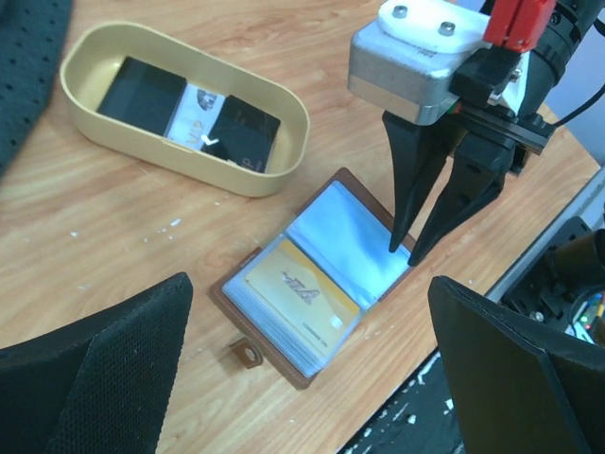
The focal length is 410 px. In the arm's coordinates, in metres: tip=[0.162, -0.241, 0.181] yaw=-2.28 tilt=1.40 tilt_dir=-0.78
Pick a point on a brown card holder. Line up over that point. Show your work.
Brown card holder: pixel (253, 347)
Where the gripper would land: (222, 365)
Error right in the picture ≈ 0.021 m
Error up in the picture ≈ 0.014 m
Picture right, in the arm's axes = (cos(yaw), sin(yaw)) = (cos(-2.28), sin(-2.28)) = (-0.651, -0.759)
Picture up, in the arm's axes = (-sin(yaw), cos(yaw)) = (0.759, -0.651)
Move = error right * picture right + error up * picture up = 0.021 * (-0.651, -0.759) + 0.014 * (0.759, -0.651) = (-0.003, -0.025) m
New position = tip + move = (0.162, -0.241) + (-0.003, -0.025) = (0.159, -0.266) m
Length of the move = sqrt((-0.003)^2 + (-0.025)^2) = 0.025 m
Lined up already (within 0.02 m)? 0.025 >= 0.02, so no
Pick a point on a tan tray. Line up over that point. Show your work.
Tan tray: pixel (112, 42)
Where the gripper would land: (222, 365)
Error right in the picture ≈ -0.131 m
Error up in the picture ≈ 0.238 m
Picture right, in the arm's axes = (cos(yaw), sin(yaw)) = (cos(-2.28), sin(-2.28)) = (-0.651, -0.759)
Picture up, in the arm's axes = (-sin(yaw), cos(yaw)) = (0.759, -0.651)
Move = error right * picture right + error up * picture up = -0.131 * (-0.651, -0.759) + 0.238 * (0.759, -0.651) = (0.266, -0.056) m
New position = tip + move = (0.162, -0.241) + (0.266, -0.056) = (0.428, -0.297) m
Length of the move = sqrt(0.266^2 + (-0.056)^2) = 0.272 m
Lined up already (within 0.02 m)? 0.272 >= 0.02, so no
